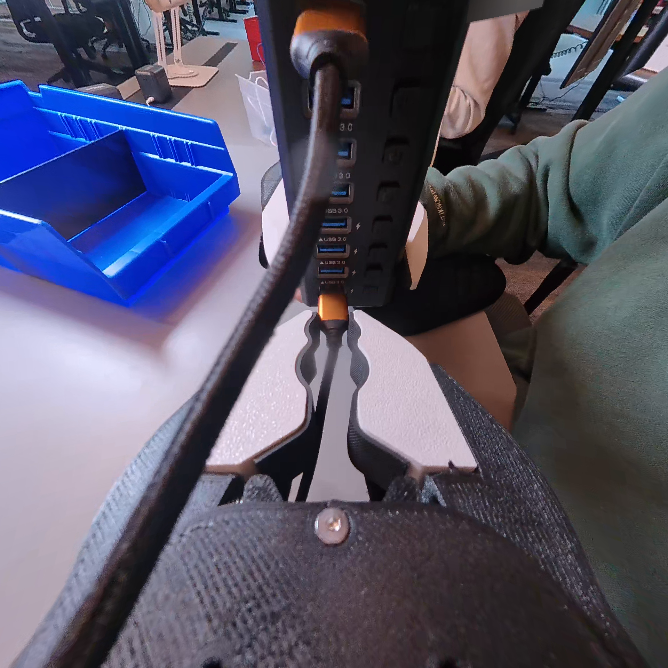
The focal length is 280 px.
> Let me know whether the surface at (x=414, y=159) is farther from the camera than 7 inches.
no
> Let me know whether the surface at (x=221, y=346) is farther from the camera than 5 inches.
yes
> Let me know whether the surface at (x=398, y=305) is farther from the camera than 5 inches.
yes
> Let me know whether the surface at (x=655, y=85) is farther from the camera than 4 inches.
yes
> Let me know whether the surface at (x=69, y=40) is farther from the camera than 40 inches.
yes
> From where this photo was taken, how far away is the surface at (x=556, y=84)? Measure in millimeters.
3311
